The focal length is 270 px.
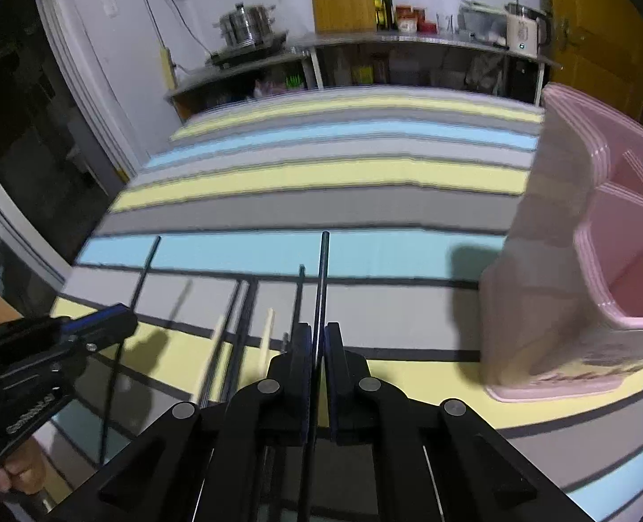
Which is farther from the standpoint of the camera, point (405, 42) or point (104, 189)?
point (104, 189)

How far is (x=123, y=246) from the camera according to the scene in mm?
279

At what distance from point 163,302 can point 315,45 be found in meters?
1.11

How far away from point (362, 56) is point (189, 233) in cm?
136.1

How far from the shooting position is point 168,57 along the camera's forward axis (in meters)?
0.89

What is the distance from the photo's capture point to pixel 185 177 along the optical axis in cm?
34.2

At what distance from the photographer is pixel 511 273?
0.12 metres

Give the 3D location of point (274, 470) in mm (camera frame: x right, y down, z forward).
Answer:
(-26, 123, 125)

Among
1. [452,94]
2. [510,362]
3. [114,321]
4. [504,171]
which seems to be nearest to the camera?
[510,362]

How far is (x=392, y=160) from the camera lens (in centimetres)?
27.4

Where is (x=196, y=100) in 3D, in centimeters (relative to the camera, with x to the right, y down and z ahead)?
(-66.4, -86.7, 117.9)

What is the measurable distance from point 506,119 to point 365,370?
17.51 inches

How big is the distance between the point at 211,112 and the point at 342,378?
61.1 centimetres

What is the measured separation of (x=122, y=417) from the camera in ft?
0.50

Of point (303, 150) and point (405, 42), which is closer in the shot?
point (303, 150)

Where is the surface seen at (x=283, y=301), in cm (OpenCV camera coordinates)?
(-2.7, 2.9, 19.5)

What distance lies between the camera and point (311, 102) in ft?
1.38

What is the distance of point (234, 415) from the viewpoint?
62 millimetres

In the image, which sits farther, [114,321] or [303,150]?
[303,150]

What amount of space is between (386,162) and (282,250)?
149 mm

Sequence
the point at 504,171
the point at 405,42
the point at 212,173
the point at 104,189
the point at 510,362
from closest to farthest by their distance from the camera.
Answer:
the point at 510,362, the point at 504,171, the point at 212,173, the point at 405,42, the point at 104,189

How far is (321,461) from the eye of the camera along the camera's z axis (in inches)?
4.93

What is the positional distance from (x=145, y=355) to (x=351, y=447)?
0.17 metres
